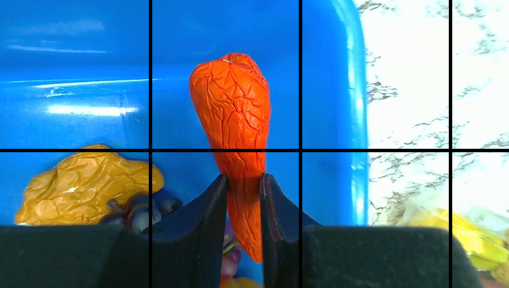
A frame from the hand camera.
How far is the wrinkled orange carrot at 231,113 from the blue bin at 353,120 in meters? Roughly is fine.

0.06

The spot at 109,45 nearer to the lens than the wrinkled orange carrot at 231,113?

No

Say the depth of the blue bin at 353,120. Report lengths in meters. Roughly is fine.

0.13

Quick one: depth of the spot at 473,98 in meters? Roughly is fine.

0.37

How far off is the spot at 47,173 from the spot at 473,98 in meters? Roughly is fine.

0.50

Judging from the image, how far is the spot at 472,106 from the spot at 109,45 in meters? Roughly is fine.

0.46

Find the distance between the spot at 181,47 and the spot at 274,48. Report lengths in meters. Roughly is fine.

0.06

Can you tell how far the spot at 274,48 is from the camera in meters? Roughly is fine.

0.16

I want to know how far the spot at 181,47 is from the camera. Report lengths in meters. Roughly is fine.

0.16

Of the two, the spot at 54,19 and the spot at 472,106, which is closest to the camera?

spot at 54,19

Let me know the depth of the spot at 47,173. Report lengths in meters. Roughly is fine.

0.17

